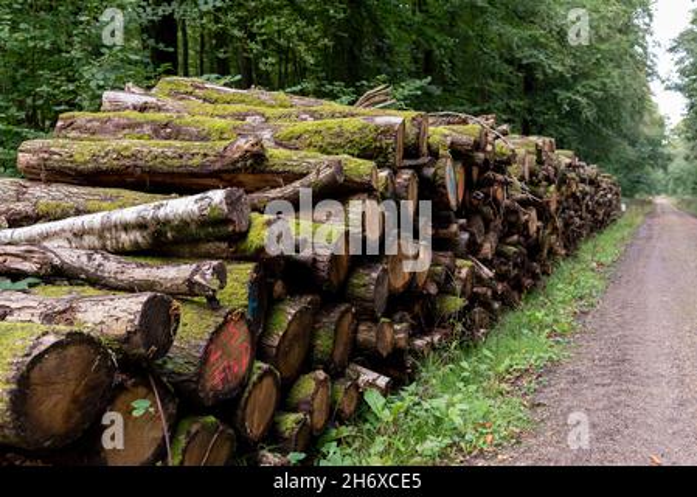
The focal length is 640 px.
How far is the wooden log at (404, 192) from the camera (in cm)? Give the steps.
Endpoints: (415, 170), (415, 214)
Actual size ≈ 36.7 cm
Size in the image = 214 - 170 = 44 px
Depth = focal length * actual size / size in the image = 640 * 36.7 / 44 = 533.8 cm
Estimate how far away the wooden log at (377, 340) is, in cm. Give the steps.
Endpoints: (382, 318), (382, 357)
Actual size ≈ 28.6 cm
Size in the image = 357 - 318 = 39 px
Depth = focal length * actual size / size in the image = 640 * 28.6 / 39 = 469.3 cm
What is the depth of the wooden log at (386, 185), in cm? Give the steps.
Endpoints: (385, 168), (385, 198)
Actual size ≈ 24.0 cm
Size in the image = 198 - 168 = 30 px
Depth = focal length * actual size / size in the image = 640 * 24.0 / 30 = 512.0 cm
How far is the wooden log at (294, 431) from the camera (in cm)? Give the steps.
Endpoints: (292, 412), (292, 451)
Actual size ≈ 23.5 cm
Size in the image = 451 - 412 = 39 px
Depth = focal length * actual size / size in the image = 640 * 23.5 / 39 = 385.6 cm
